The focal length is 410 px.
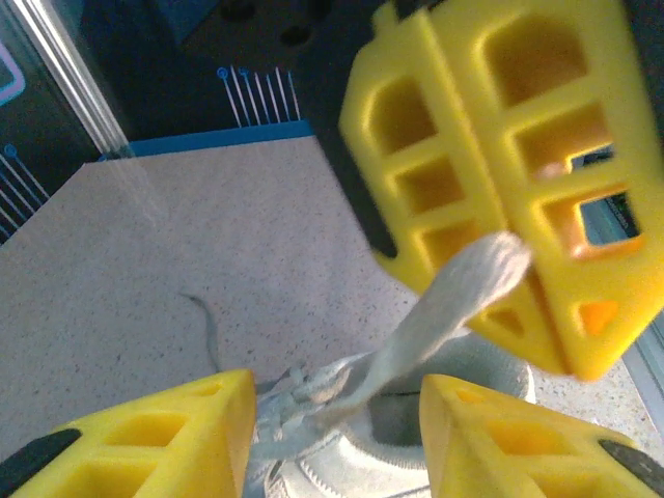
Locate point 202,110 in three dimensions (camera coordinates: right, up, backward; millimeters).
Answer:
(-229, 244, -712)

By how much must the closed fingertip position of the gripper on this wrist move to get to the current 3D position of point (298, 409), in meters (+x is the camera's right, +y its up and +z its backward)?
(-0.017, -0.041, -0.096)

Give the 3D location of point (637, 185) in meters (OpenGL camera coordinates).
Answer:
(0.037, 0.008, -0.049)

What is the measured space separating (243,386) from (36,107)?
0.74 m

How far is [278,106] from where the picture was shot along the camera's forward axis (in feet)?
2.27

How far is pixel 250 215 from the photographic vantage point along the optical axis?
0.51 m

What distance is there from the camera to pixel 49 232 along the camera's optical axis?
1.838 ft

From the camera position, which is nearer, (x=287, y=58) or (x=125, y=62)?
(x=287, y=58)

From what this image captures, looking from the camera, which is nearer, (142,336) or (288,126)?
(142,336)

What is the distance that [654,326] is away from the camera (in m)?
0.30

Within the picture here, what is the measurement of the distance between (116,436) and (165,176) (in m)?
0.61

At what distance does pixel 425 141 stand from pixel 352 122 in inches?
0.51

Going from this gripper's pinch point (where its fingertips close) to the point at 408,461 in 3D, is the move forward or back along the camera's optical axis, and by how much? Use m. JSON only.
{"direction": "forward", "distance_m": 0.085}

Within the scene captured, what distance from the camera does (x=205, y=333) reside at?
0.38m

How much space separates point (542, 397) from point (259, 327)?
23.4cm

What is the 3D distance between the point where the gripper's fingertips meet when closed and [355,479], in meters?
0.11

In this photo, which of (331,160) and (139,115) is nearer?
(331,160)

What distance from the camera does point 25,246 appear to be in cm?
54.4

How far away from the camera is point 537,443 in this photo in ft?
0.23

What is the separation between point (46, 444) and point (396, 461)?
151 millimetres

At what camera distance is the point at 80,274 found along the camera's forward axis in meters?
0.48

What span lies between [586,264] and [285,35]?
72mm

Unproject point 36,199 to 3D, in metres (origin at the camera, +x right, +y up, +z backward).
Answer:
(-0.456, 0.075, -0.617)

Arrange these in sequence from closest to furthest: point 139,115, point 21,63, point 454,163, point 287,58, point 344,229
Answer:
point 454,163, point 287,58, point 344,229, point 21,63, point 139,115

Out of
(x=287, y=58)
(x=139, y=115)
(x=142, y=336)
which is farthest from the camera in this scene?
(x=139, y=115)

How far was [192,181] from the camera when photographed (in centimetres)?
59.7

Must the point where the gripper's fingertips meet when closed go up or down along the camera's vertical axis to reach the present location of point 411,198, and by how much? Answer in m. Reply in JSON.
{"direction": "up", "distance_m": 0.043}
